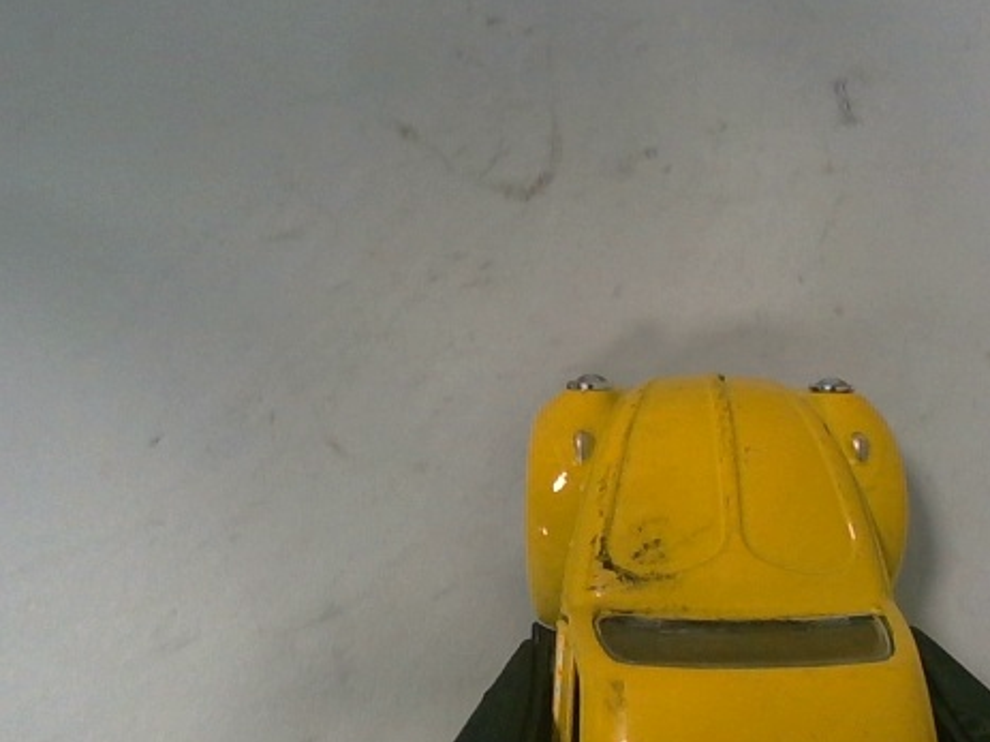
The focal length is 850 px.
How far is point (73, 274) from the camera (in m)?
0.128
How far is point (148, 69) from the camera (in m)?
0.138
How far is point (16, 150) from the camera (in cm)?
13.3
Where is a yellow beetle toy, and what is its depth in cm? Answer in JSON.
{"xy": [732, 651], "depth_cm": 8.3}
